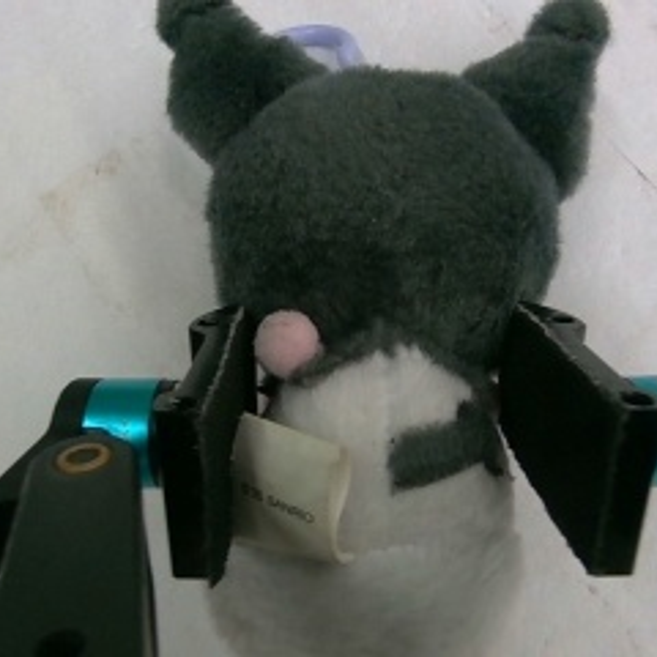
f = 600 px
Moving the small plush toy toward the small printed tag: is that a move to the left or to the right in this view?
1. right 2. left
2

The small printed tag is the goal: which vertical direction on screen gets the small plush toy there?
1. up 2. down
2

